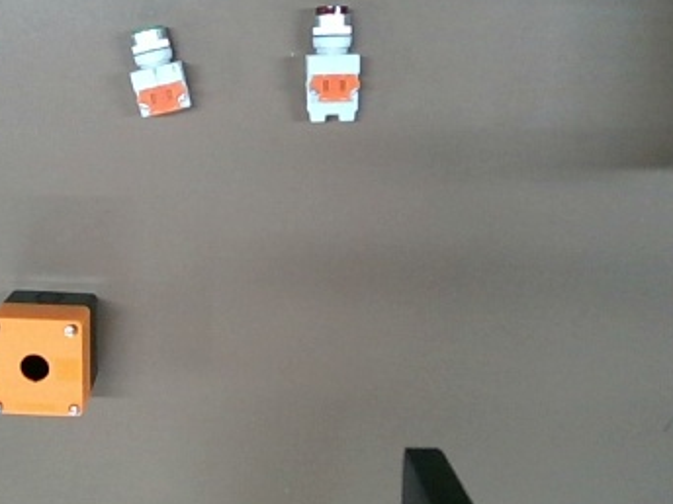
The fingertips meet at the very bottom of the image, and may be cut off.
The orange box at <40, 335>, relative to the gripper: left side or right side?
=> left
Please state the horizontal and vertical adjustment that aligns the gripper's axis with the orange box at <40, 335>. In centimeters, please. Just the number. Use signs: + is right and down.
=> (-13, 7)
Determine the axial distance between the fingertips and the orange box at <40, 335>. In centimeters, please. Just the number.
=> 39
